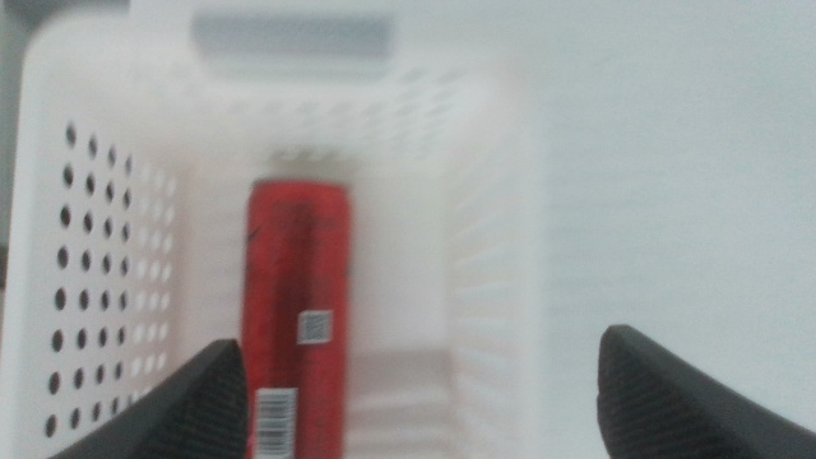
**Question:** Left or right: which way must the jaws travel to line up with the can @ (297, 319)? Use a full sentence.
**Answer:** The can @ (297, 319) is positioned to the gripper's left.

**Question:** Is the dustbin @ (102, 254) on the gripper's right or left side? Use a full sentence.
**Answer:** The dustbin @ (102, 254) lies to the gripper's left.

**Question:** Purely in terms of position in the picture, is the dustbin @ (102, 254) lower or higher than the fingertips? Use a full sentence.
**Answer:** The dustbin @ (102, 254) is higher in the picture.

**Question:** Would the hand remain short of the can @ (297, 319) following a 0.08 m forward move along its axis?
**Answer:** yes

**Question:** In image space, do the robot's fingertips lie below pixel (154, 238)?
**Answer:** Yes.

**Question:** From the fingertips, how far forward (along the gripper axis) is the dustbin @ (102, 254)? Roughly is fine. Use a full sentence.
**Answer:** In the pointing direction, the distance still to close between the jaws and the dustbin @ (102, 254) is 0.12 m.

